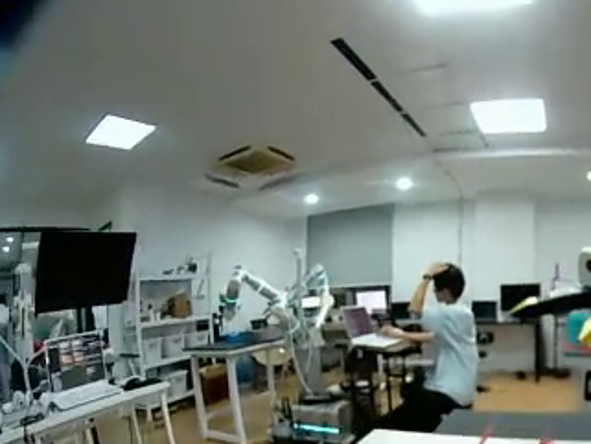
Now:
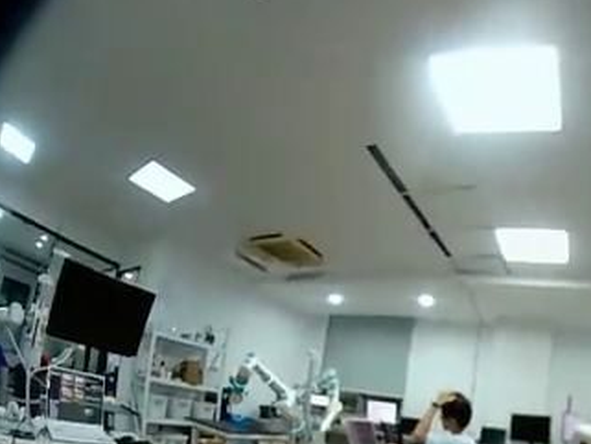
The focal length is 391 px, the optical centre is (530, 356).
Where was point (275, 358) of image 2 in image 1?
[260, 267]
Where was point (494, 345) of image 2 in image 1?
[477, 219]
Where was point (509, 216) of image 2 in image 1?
[483, 90]
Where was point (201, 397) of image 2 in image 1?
[193, 327]
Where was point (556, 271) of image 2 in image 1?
[535, 140]
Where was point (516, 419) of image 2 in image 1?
[505, 289]
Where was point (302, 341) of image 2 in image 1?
[285, 246]
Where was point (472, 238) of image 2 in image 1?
[447, 116]
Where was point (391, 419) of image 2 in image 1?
[382, 305]
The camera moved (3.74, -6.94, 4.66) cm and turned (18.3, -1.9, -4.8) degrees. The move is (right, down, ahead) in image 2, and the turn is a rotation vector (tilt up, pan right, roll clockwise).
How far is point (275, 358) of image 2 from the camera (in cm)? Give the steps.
Same point in image 1: (260, 267)
Lens distortion: too large to triangulate
Estimated depth ≈ 471.9 cm
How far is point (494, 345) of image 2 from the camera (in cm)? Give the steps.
Same point in image 1: (477, 219)
Lens distortion: too large to triangulate
Estimated depth ≈ 513.8 cm
